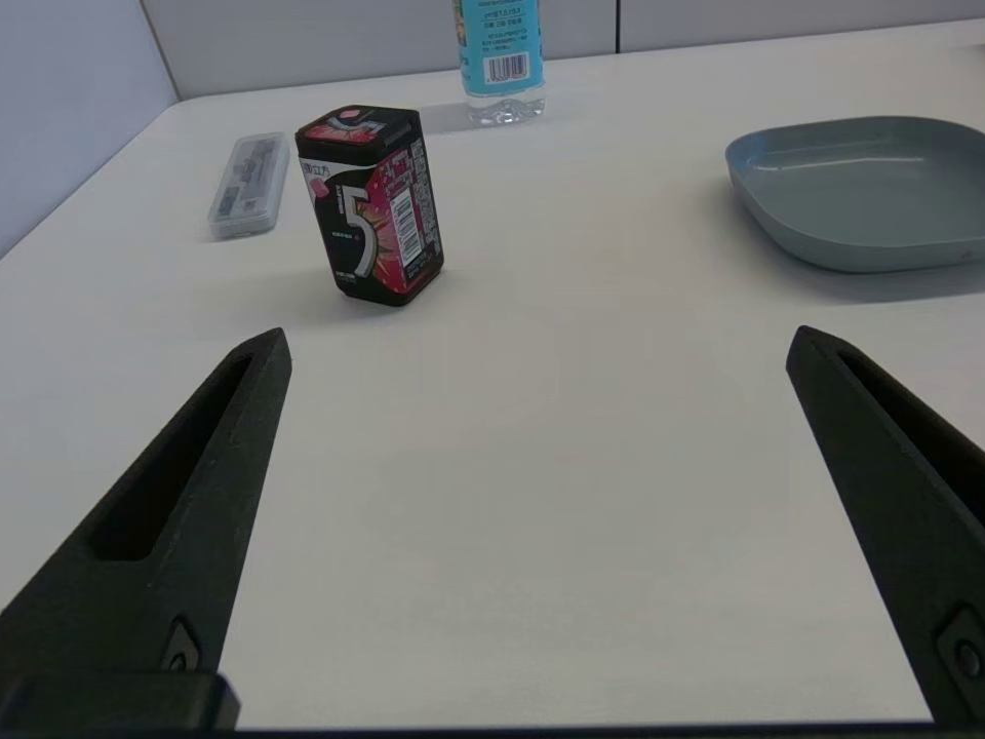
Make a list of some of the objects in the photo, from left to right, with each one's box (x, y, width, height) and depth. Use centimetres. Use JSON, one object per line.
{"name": "clear plastic case", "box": [208, 132, 82, 106], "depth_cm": 40.0}
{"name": "black gum box", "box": [296, 105, 147, 201], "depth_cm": 26.9}
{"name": "clear plastic bottle", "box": [454, 0, 91, 125], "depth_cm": 43.8}

